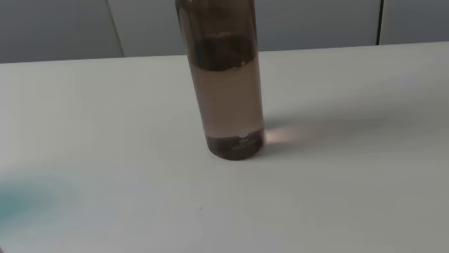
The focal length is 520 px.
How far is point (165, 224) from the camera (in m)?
0.483
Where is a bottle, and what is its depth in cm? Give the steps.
Pixel: (223, 86)
Edge pixels: (192, 77), (259, 71)
Apparent size = sqrt((259 - 192)**2 + (77 - 71)**2) = 67 px
True size ~ 6.4 cm
Distance from the camera = focal length * true size / apparent size = 520 * 6.4 / 67 = 49.7 cm
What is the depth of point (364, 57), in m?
0.676
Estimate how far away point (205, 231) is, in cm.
47.5
